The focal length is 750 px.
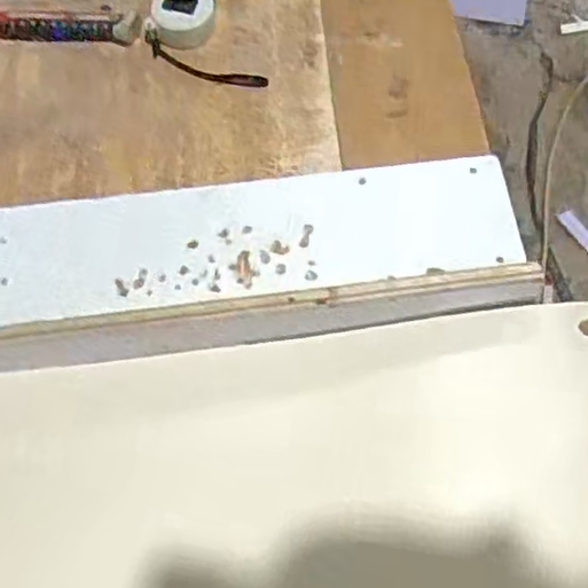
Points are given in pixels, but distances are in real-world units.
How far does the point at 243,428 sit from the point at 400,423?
12.3 cm

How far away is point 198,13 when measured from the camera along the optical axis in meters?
0.74

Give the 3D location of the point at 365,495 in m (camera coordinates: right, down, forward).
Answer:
(0.057, 0.155, 0.605)

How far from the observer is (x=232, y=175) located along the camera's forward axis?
2.245ft

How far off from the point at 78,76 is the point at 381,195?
33.4 cm

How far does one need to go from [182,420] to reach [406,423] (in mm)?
173

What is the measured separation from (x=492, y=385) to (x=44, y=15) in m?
0.56

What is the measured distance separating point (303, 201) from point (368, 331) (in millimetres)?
130

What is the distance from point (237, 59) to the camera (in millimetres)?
729

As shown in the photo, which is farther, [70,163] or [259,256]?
[70,163]

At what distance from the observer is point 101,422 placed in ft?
1.94

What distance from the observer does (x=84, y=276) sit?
2.075ft

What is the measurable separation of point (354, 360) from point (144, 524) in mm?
192

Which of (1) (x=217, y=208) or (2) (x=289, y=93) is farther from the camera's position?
(2) (x=289, y=93)

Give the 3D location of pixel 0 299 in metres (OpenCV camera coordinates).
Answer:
(-0.232, 0.002, 0.633)

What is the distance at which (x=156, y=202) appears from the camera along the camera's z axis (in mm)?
653

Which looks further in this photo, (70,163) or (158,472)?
(70,163)

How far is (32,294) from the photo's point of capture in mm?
632

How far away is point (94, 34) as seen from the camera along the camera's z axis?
758 mm

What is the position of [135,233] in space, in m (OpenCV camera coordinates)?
(-0.130, -0.052, 0.642)

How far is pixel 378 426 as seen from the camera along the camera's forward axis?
61.0 centimetres
